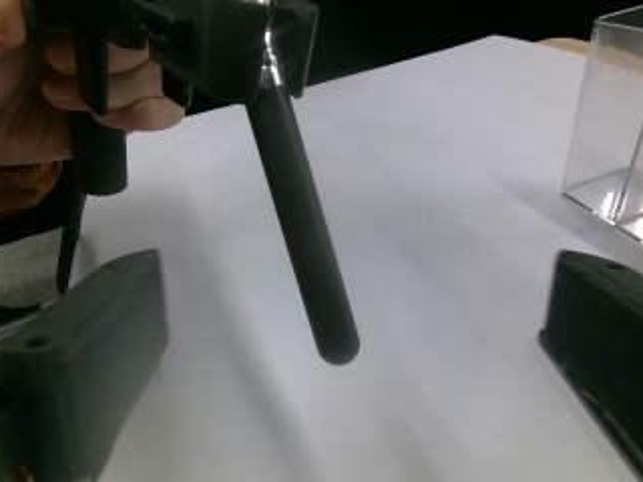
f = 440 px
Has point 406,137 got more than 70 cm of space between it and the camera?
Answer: no
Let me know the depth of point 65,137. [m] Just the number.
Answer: 0.208
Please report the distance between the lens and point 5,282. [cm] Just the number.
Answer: 132.7
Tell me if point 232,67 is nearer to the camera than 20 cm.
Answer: yes
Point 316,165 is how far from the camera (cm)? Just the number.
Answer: 35.0
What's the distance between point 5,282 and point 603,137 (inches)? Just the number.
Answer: 62.3
